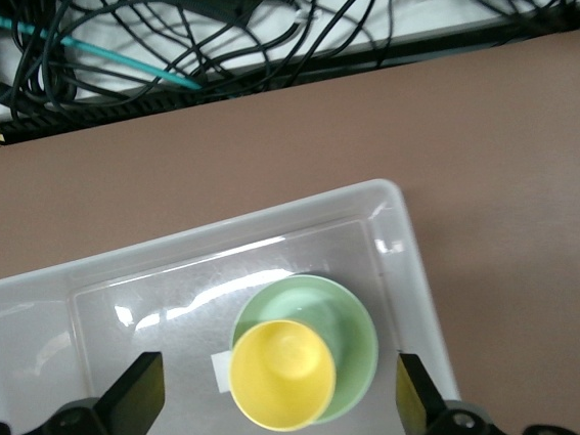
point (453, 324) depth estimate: 36 cm
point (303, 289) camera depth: 37 cm
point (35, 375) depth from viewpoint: 33 cm
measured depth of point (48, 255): 39 cm
